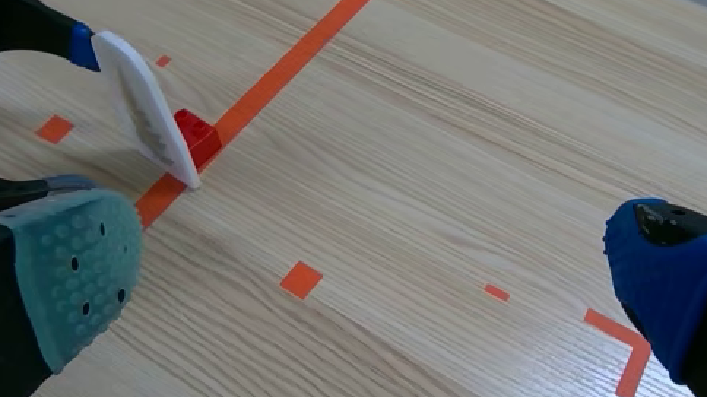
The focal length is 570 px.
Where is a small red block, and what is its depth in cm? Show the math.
Location: (200, 136)
Endpoints: (190, 113), (211, 158)
Apparent size = √((211 − 190)² + (158 − 113)²) = 50 px
Actual size ≈ 3.3 cm
Distance = focal length × actual size ÷ apparent size = 570 × 3.3 ÷ 50 = 37.6 cm
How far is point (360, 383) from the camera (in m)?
0.321
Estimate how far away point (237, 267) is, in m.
0.352
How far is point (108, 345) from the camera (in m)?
0.324
